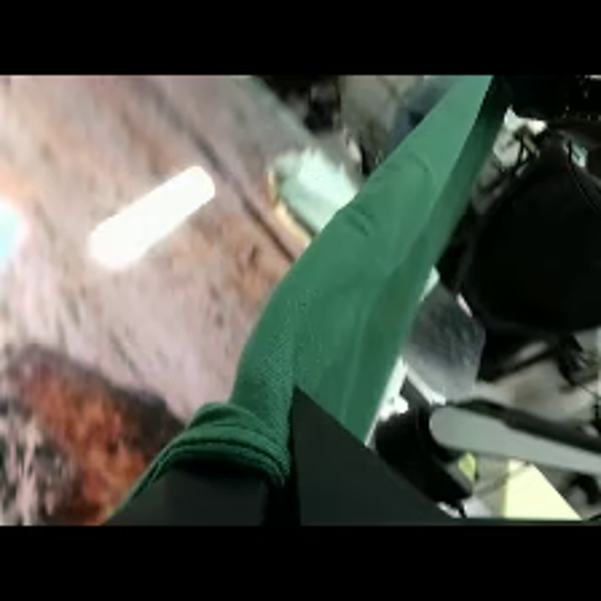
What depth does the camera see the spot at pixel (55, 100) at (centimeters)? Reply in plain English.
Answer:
The spot at pixel (55, 100) lies at roughly 83.5 cm from the camera.
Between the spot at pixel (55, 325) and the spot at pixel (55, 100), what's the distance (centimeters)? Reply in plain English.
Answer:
distance from the spot at pixel (55, 325) to the spot at pixel (55, 100) is roughly 34.7 cm
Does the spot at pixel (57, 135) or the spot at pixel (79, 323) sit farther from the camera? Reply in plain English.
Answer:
When the spot at pixel (57, 135) and the spot at pixel (79, 323) are compared by camera distance, the farther is the spot at pixel (57, 135).
